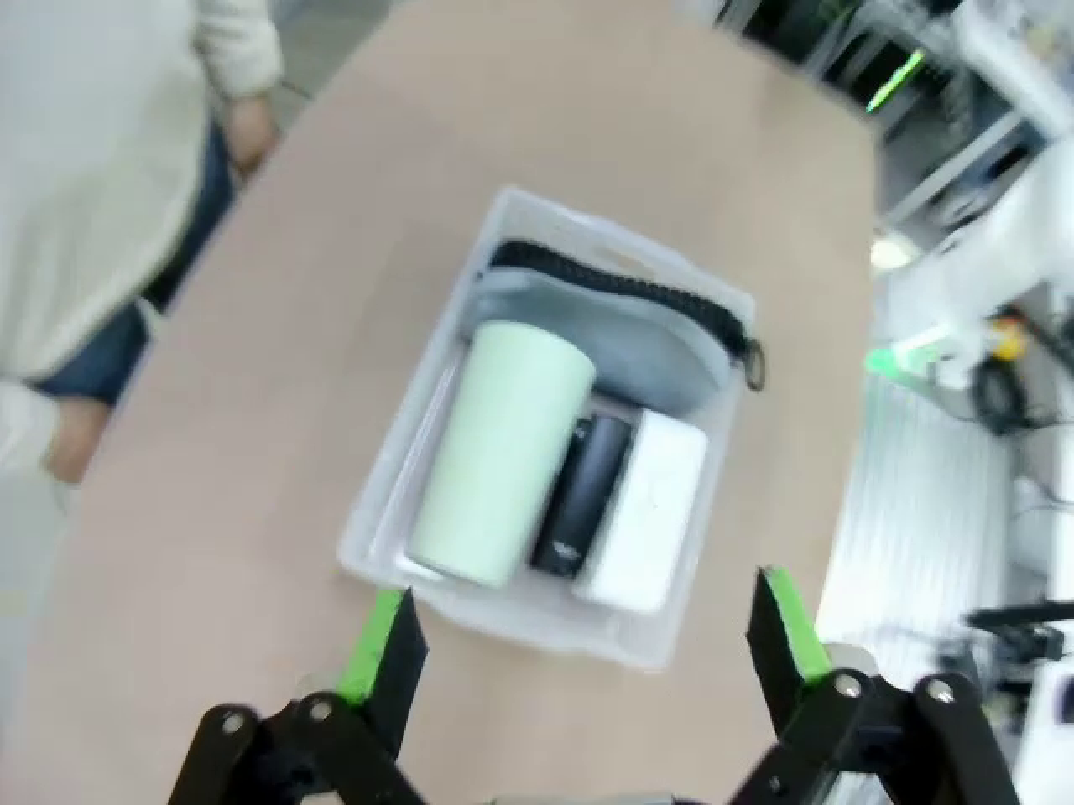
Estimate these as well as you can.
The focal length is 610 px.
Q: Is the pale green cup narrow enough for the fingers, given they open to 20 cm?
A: Yep
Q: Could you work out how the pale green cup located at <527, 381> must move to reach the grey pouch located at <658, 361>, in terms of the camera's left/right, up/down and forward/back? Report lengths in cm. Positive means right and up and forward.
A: +9, +2, +4
